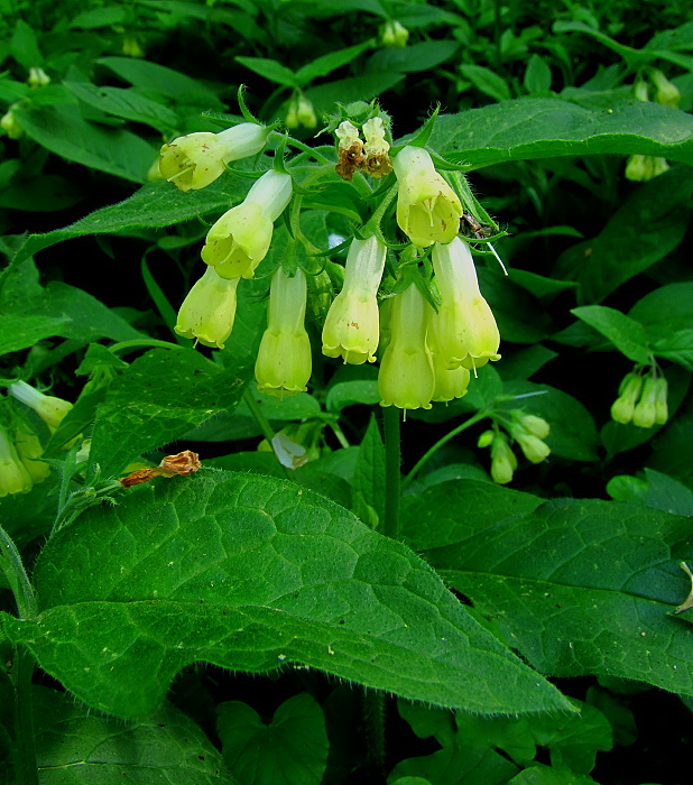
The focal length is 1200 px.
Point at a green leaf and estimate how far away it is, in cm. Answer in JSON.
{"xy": [120, 747], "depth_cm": 17.0}
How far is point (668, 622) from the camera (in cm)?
18.1
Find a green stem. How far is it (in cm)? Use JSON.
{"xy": [391, 471], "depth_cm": 19.1}
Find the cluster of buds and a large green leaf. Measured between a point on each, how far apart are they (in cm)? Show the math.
Cluster of buds: at (352, 321), depth ≈ 16.5 cm
Large green leaf: at (160, 404), depth ≈ 18.5 cm
Gap across the image ≈ 3.2 cm
Depth gap = 18.5 − 16.5 = 2.0 cm
Distance = √(gap across the image² + depth gap²) = √(3.2² + 2.0²) = 3.8 cm
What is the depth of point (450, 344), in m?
0.165
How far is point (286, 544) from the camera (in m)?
0.156
